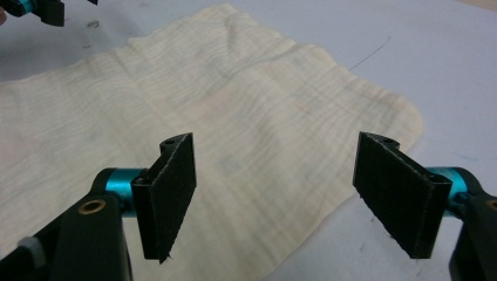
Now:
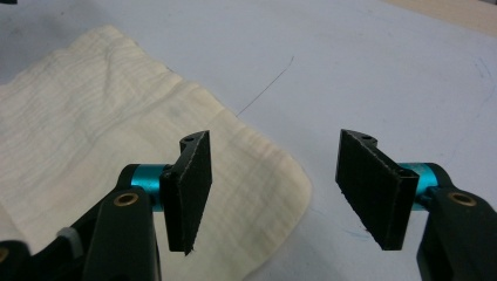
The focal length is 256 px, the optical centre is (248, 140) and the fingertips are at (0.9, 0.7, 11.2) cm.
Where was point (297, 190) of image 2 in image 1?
[414, 118]
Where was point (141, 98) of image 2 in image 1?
[263, 53]
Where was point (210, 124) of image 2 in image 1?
[327, 74]
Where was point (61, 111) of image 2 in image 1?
[194, 57]
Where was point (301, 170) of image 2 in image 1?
[415, 106]
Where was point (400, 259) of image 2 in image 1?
out of view
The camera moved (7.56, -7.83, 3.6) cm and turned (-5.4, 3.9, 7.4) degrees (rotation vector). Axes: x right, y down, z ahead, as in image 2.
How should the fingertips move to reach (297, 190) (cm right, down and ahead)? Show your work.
Same point in image 1: (414, 118)
Lens distortion: small
With the camera's turn undone = (414, 118) rotated by (5.4, -3.9, -7.4) degrees = (387, 75)
Parallax in y = 75 - 190 = -115 px
Pixels from centre = 75 - 140 = -65 px
Depth = (focal length * move down - pixels from centre * move ahead) / parallax = (256 * (-7.83) - (-65) * 3.6) / (-115) = (-2004.48 - (-234)) / (-115) = -1770.48 / (-115) = 15.4 cm
Right of the camera = (x - centre x) * depth / focal length = (297 - 248) * 15.4 / 256 = 2.9 cm
Down from the camera = (y - centre y) * depth / focal length = (190 - 140) * 15.4 / 256 = 3.0 cm
From the fingertips = (right, down, depth) - fingertips = (2.9, 3.0, 15.4) - (0.9, 0.7, 11.2) = (2.0, 2.3, 4.2) cm
Between the fingers? no
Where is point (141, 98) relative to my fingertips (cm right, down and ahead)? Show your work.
Same point in image 1: (263, 53)
Lens distortion: small
With the camera's turn undone = (263, 53) rotated by (5.4, -3.9, -7.4) degrees = (232, 25)
Parallax in x = 232 - 141 = 91 px
Pixels from centre = 232 - 248 = -16 px
Depth = (focal length * move right - pixels from centre * move ahead) / parallax = (256 * 7.56 - (-16) * 3.6) / 91 = (1935.36 - (-57.6)) / 91 = 1992.96 / 91 = 21.9 cm
Right of the camera = (x - centre x) * depth / focal length = (141 - 248) * 21.9 / 256 = -9.2 cm
Down from the camera = (y - centre y) * depth / focal length = (98 - 140) * 21.9 / 256 = -3.6 cm
From the fingertips = (right, down, depth) - fingertips = (-9.2, -3.6, 21.9) - (0.9, 0.7, 11.2) = (-10.1, -4.3, 10.7) cm
Between the fingers? no
